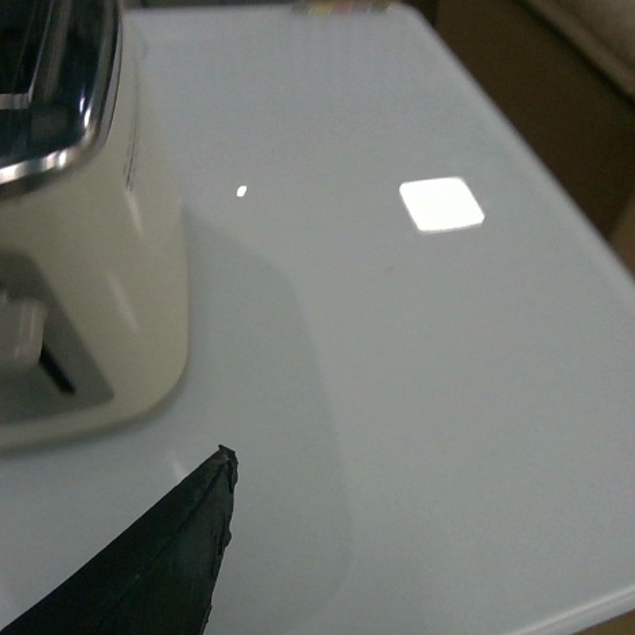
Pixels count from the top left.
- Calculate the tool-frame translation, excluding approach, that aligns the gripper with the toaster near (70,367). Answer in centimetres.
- The in-plane displacement from the gripper axis to the toaster near (70,367) amounts to 15.8 centimetres to the left and 7.0 centimetres down.
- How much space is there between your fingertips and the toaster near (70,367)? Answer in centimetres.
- The fingertips are 21.8 centimetres from the toaster near (70,367).
